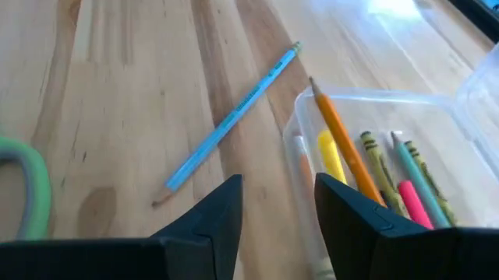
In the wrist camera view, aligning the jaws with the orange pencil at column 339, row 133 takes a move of 42 mm to the right and 4 mm up.
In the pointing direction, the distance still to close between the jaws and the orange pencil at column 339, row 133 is 54 mm.
